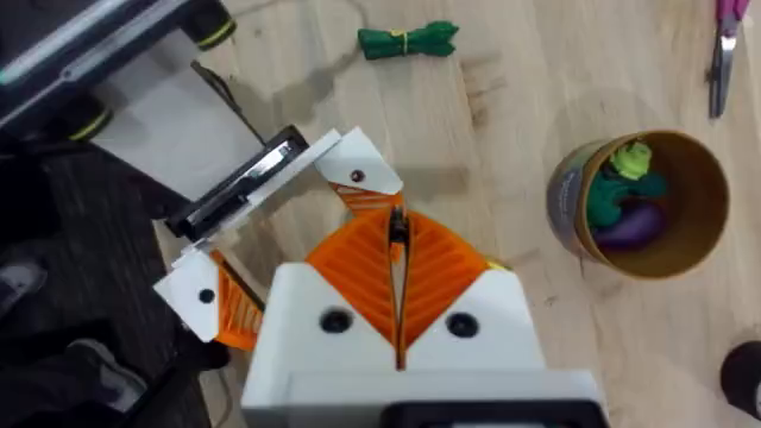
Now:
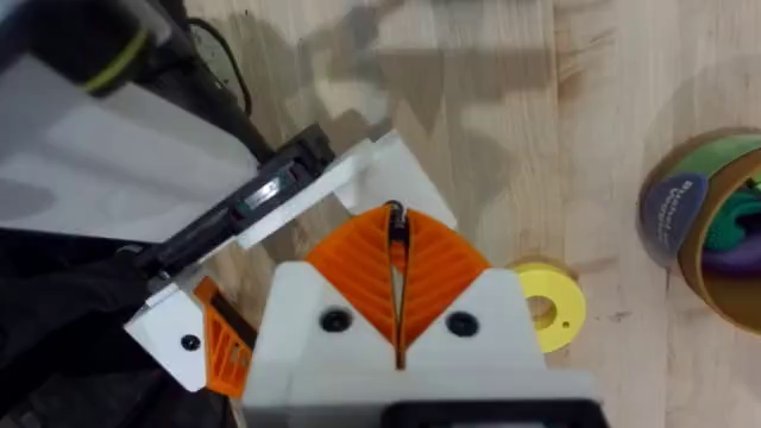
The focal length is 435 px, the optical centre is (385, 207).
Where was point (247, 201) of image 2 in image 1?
[257, 167]
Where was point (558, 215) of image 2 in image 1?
[487, 218]
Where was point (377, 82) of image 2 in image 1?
[335, 122]
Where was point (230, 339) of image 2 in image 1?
[237, 294]
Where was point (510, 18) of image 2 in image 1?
[430, 71]
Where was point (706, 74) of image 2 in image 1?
[574, 103]
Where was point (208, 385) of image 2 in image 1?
[218, 337]
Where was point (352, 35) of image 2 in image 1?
[314, 88]
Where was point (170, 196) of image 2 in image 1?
[208, 152]
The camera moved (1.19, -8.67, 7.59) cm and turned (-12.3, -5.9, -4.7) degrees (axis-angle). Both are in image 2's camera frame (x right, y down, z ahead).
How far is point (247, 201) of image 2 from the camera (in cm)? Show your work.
Match in image 1: (257, 167)
Lens distortion: small
Without the rotation = (257, 167) rotated by (12.3, 5.9, 4.7) degrees = (307, 63)
Shift in y = 63 - 201 = -138 px
Pixels from centre = 63 - 207 = -144 px
Depth = (focal length * move down - pixels from centre * move ahead) / shift = (435 * (-8.67) - (-144) * 7.59) / (-138) = (-3771.45 - (-1092.96)) / (-138) = -2678.49 / (-138) = 19.4 cm
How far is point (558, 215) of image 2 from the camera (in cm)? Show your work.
Match in image 1: (487, 218)
Lens distortion: small
Without the rotation = (487, 218) rotated by (12.3, 5.9, 4.7) degrees = (540, 133)
Shift in y = 133 - 215 = -82 px
Pixels from centre = 133 - 207 = -74 px
Depth = (focal length * move down - pixels from centre * move ahead) / shift = (435 * (-8.67) - (-74) * 7.59) / (-82) = (-3771.45 - (-561.66)) / (-82) = -3209.79 / (-82) = 39.1 cm
